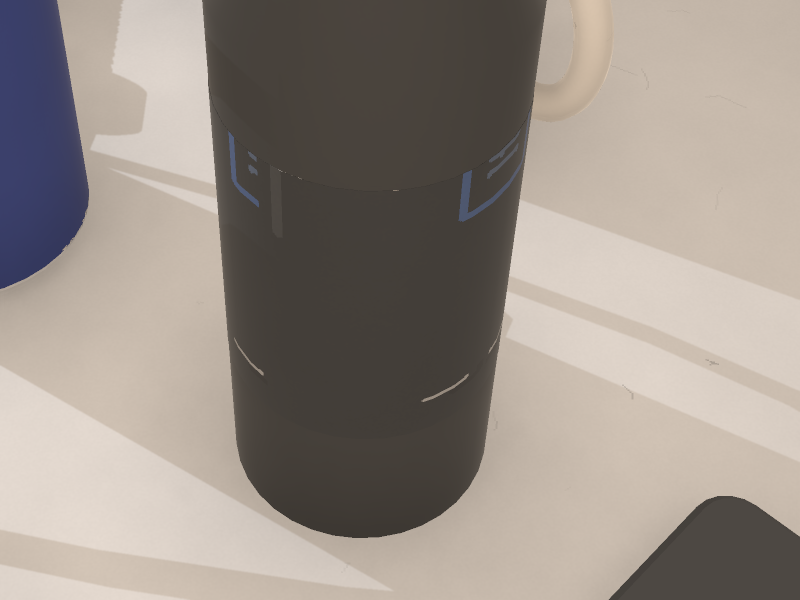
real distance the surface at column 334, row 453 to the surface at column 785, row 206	165mm
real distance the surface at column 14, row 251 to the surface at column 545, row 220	140mm
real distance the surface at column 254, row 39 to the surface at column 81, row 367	154mm
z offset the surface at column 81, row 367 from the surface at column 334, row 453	54mm
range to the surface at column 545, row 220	423mm
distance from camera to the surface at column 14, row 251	387mm
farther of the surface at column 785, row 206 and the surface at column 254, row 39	The surface at column 785, row 206
